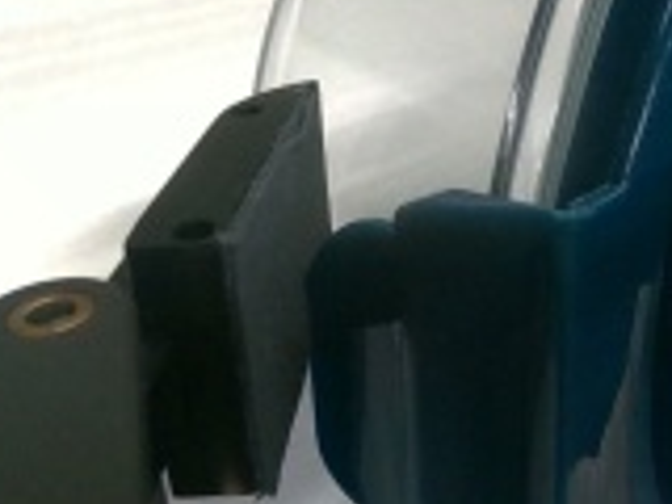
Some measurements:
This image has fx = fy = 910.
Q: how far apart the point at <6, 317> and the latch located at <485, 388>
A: 4.2 cm
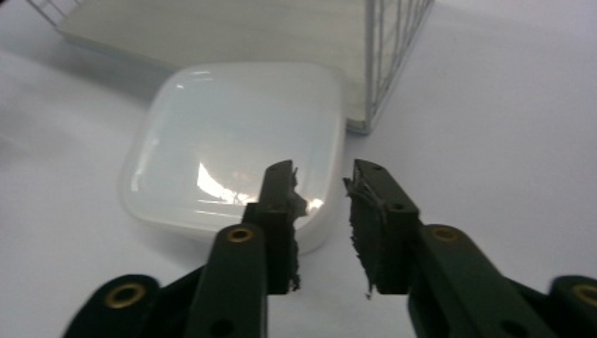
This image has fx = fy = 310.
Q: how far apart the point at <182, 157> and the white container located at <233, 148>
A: 3.0 cm
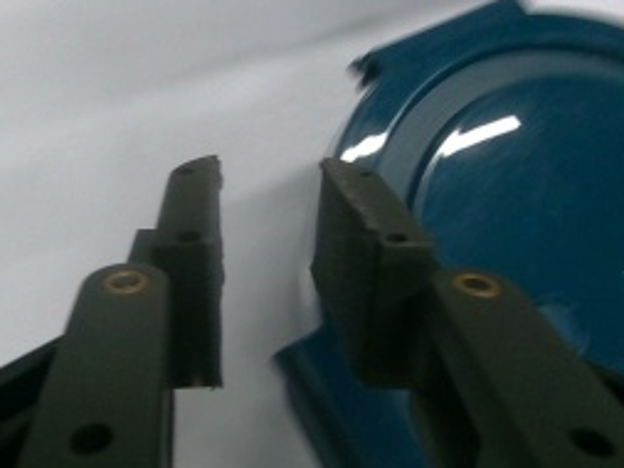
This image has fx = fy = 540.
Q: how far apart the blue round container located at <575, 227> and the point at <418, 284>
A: 9.2 cm
